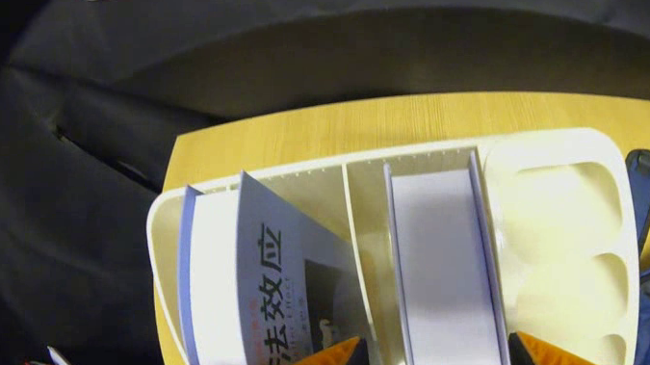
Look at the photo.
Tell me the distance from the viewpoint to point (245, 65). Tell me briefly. Depth: 0.337 m.
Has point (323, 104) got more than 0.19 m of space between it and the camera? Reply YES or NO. YES
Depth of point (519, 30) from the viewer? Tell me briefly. Roughly 0.233 m.
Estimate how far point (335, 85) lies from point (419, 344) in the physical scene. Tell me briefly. Approximately 0.362 m.
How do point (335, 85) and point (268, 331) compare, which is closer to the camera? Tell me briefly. That's point (268, 331).
